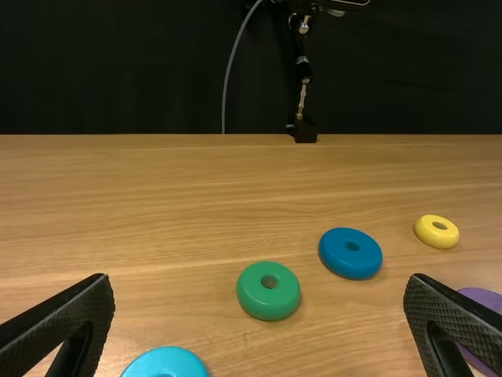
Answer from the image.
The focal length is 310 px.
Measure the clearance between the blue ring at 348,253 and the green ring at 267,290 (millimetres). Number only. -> 49
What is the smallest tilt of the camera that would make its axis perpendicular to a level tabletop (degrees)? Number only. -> 59
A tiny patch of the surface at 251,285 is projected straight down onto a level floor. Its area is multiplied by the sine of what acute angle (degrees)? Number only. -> 86
